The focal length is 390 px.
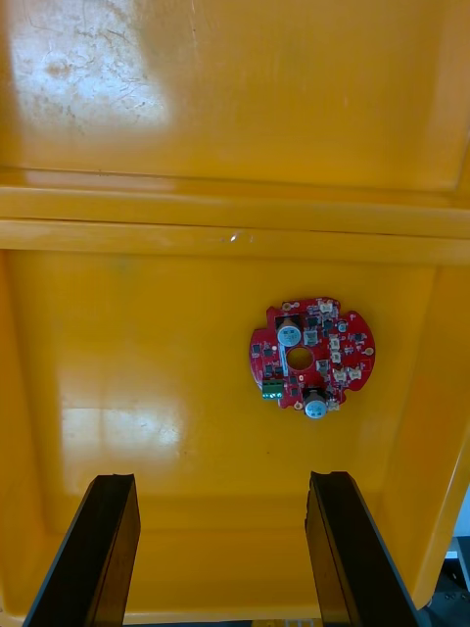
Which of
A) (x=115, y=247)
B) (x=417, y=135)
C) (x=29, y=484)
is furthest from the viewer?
(x=29, y=484)

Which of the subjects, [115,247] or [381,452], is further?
[381,452]

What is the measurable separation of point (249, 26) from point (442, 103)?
12.7 centimetres

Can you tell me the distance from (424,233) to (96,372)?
0.774 feet

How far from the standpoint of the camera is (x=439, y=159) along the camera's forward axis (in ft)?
0.81

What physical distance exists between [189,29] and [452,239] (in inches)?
7.32

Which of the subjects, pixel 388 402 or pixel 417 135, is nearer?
pixel 417 135

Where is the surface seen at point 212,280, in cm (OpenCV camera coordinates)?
(-0.9, -1.6, 26.8)

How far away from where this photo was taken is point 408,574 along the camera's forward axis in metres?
0.31

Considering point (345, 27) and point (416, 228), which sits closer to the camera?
point (416, 228)

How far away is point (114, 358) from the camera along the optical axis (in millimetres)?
284

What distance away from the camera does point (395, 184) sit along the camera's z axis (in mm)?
253

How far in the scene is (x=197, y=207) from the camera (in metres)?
0.19

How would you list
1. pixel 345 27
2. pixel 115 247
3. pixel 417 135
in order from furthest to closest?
pixel 417 135
pixel 345 27
pixel 115 247

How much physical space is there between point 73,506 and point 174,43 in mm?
360

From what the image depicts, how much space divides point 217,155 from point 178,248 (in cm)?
8.2

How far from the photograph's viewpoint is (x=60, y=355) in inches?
11.06

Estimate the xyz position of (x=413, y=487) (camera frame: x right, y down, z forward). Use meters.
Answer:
(0.149, 0.145, 0.301)

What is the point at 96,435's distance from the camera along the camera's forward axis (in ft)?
1.01

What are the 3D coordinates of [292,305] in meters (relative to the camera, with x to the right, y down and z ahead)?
(0.047, 0.001, 0.270)

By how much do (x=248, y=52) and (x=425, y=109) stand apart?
0.12 metres

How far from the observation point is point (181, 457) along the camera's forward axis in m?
0.32

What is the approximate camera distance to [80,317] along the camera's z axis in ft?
0.89
